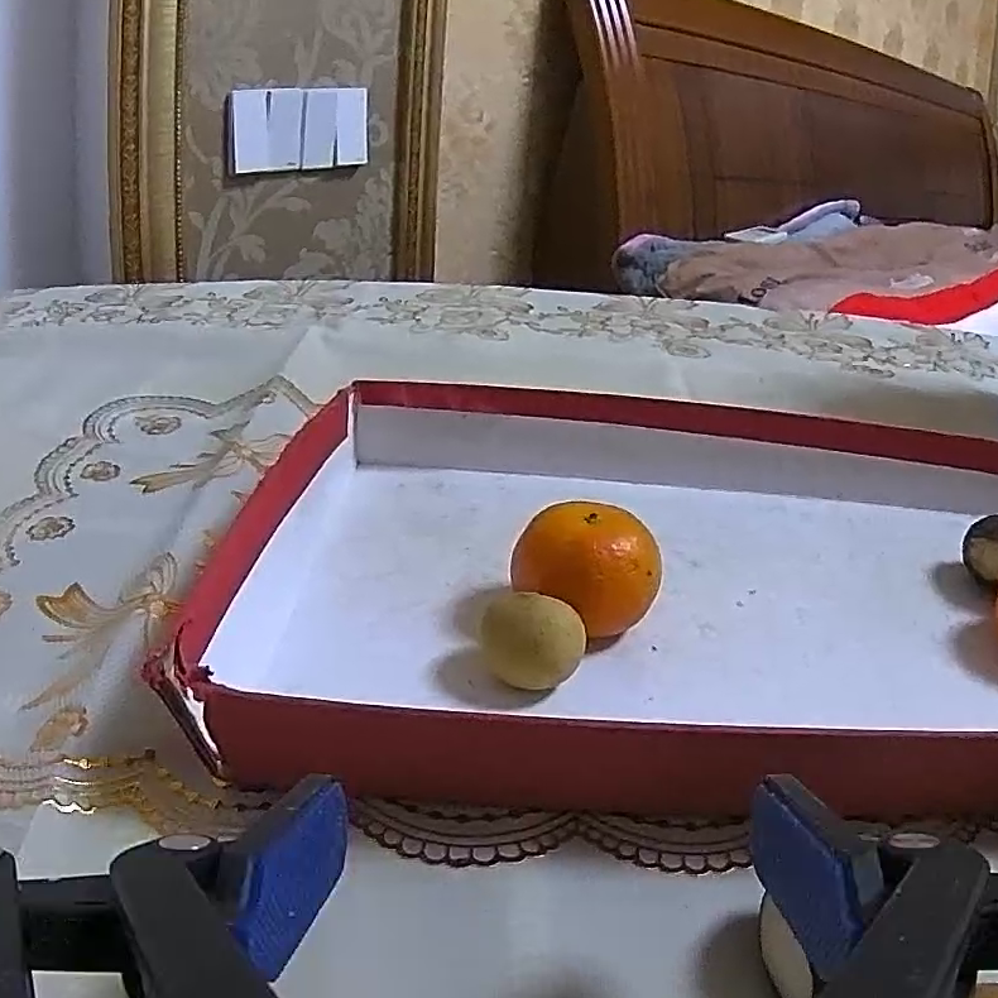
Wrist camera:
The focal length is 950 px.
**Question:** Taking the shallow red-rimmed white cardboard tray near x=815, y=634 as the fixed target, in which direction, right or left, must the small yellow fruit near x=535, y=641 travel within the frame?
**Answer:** right

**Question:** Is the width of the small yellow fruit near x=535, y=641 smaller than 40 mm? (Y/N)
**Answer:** Y

